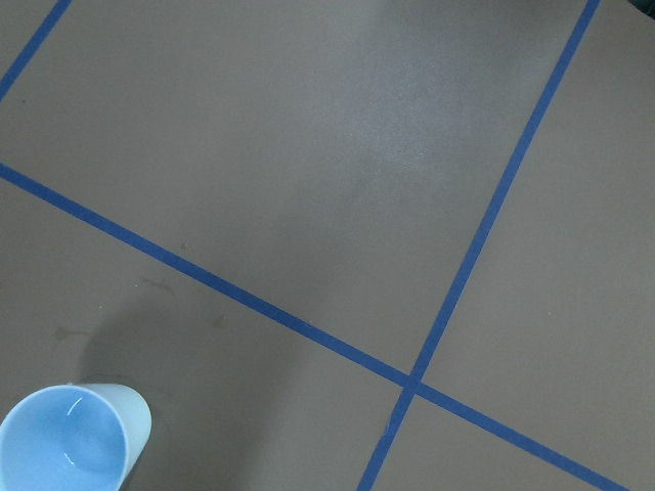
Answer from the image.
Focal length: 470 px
Taking depth into account, what's the distance between the point at [90, 316] and the point at [450, 248], in mm? -> 286 mm
What is the distance between the camera and the point at [90, 316], in mm? -> 357 mm
Determine the distance from the point at [194, 367] to the point at [343, 157]. I need it in mm. -> 203 mm
how far is the point at [9, 472] from the point at [477, 30] in real life
I need it in mm. -> 472 mm
